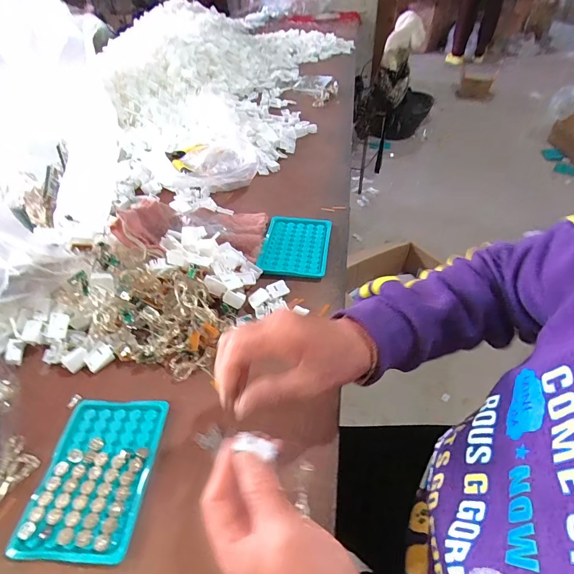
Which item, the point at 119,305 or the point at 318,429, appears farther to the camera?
the point at 119,305

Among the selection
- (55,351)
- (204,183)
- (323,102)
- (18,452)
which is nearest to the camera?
(18,452)

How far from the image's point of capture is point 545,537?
7.32 inches

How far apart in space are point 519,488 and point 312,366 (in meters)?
0.14

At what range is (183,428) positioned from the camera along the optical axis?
1.135ft

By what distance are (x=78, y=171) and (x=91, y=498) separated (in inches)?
23.67

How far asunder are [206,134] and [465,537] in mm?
771

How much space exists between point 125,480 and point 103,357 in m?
0.14

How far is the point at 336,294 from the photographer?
0.47 m

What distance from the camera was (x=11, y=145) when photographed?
0.57 meters

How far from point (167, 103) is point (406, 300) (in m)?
0.82

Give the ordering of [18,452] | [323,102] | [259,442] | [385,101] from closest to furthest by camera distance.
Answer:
[259,442], [18,452], [323,102], [385,101]

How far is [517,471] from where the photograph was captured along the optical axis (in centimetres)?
21.7

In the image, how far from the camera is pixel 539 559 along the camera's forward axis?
18.3 cm

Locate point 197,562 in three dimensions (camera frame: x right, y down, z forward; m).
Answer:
(-0.068, 0.210, 0.272)

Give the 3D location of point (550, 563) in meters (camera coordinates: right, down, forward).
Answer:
(0.131, 0.138, 0.178)

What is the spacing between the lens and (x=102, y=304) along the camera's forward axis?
0.41 meters

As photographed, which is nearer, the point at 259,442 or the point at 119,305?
the point at 259,442

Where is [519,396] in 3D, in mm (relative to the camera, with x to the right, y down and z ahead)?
(156, 73, 240)

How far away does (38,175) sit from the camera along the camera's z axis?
626 millimetres

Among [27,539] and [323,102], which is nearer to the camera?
[27,539]

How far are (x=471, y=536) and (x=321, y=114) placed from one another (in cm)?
91.2

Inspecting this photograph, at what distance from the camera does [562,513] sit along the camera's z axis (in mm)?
186
